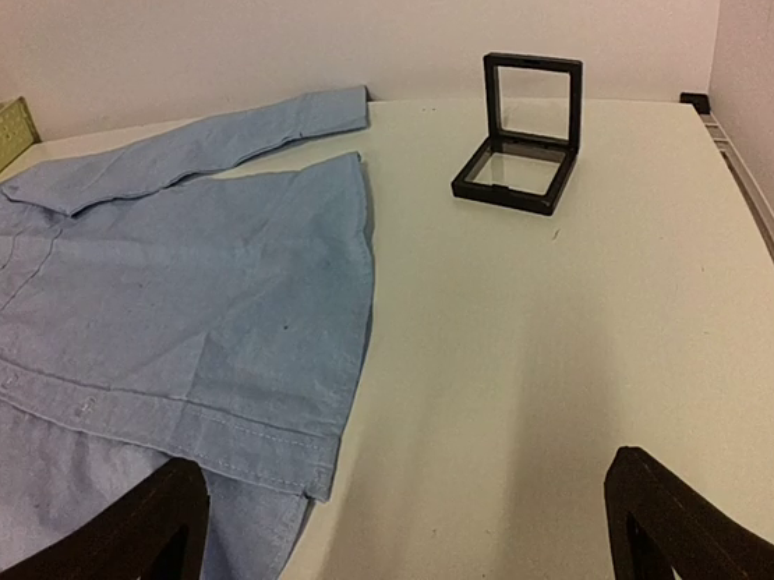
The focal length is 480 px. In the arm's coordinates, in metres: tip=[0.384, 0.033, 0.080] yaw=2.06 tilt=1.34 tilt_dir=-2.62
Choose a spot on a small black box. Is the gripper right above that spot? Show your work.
Small black box: at (516, 141)
Where the gripper would land: (436, 569)
Error right in the image ≈ 0.077 m
Error up in the image ≈ 0.277 m
Image right, in the arm's axes = (cos(yaw), sin(yaw)) = (cos(2.06), sin(2.06)) = (-0.470, 0.883)
Image up, in the arm's axes = (-sin(yaw), cos(yaw)) = (-0.883, -0.470)
Move = error right × image right + error up × image up = 0.077 × (-0.470, 0.883) + 0.277 × (-0.883, -0.470) = (-0.281, -0.062) m
New position = tip + move = (0.384, 0.033) + (-0.281, -0.062) = (0.103, -0.029) m
Length of the move = √((-0.281)² + (-0.062)²) = 0.288 m
Lined up (within 0.02 m)? 0.288 ≥ 0.02, so no
